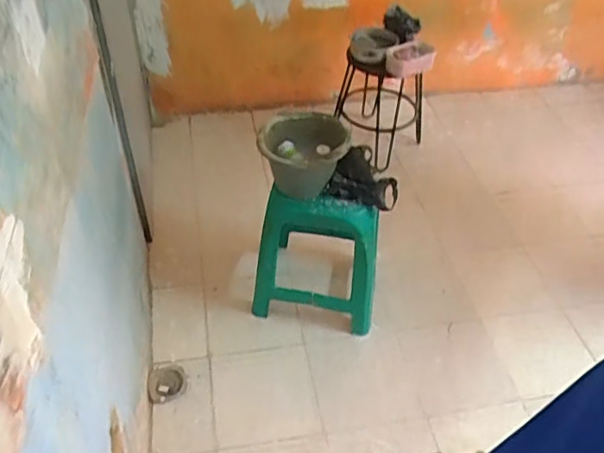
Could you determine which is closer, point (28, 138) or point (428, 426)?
point (28, 138)

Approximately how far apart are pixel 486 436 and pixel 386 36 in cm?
145.7

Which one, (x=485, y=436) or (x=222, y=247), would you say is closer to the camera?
(x=485, y=436)

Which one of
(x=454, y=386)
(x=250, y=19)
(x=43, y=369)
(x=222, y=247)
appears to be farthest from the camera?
(x=250, y=19)

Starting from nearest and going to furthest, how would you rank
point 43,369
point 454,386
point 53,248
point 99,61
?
point 43,369
point 53,248
point 99,61
point 454,386

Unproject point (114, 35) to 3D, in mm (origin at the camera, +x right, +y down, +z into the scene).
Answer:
(-861, -875, 2530)

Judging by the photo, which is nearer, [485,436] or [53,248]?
[53,248]

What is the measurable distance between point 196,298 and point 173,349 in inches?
8.75

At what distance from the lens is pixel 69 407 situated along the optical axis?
0.836 metres

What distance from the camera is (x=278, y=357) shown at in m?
1.718

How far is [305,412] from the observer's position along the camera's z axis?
1.574m

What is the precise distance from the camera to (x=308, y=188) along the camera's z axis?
4.992 feet

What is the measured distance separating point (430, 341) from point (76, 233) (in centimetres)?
117.4

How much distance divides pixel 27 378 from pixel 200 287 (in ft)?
3.999

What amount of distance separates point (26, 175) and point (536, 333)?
1.591 metres

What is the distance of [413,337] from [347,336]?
8.68 inches

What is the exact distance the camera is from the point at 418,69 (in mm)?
2324

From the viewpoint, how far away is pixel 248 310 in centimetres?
184.7

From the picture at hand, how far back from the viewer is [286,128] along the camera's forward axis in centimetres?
161.8

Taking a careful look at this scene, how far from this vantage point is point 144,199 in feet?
6.421

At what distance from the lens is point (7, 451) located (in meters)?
0.630

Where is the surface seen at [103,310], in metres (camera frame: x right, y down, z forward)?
(-0.422, 0.179, 1.172)

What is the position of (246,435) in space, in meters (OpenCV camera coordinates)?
(-0.156, 0.586, 1.541)
